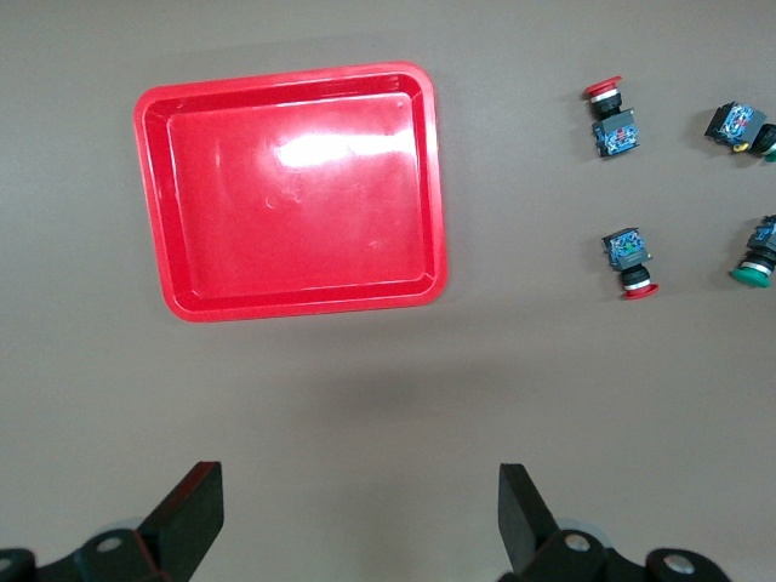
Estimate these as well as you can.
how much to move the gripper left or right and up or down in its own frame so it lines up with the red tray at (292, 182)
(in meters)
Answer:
0.105 m to the left and 0.160 m up
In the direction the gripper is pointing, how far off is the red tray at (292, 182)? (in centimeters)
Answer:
39.6 cm
